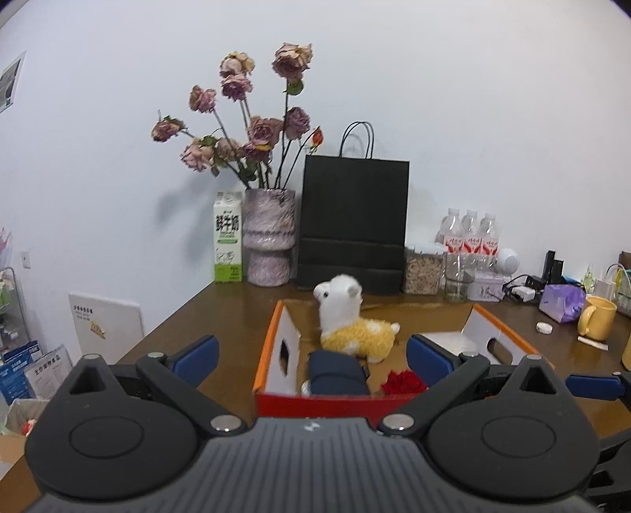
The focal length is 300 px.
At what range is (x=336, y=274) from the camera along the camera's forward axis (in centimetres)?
71.3

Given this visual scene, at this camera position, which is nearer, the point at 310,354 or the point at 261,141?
the point at 310,354

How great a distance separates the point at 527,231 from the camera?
29.65 inches

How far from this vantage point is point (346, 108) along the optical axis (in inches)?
28.59

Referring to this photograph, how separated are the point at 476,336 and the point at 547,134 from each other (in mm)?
786

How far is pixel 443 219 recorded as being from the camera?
77.2cm

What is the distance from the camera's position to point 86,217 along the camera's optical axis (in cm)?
85.6

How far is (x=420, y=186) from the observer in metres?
0.760

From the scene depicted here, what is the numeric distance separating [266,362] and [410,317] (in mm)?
270

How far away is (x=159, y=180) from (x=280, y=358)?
75.5cm

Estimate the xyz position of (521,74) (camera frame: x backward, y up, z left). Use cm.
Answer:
(-63.1, 62.2, -68.4)

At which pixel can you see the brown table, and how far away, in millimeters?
(189, 316), 535 millimeters

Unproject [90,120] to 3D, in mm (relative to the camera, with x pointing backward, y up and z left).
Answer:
(-772, 537, 838)

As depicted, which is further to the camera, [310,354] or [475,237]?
[475,237]

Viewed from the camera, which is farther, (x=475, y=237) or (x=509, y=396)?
(x=475, y=237)

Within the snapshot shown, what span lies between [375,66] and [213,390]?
0.856 meters

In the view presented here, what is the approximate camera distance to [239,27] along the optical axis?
2.228 ft

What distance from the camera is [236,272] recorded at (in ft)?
2.470
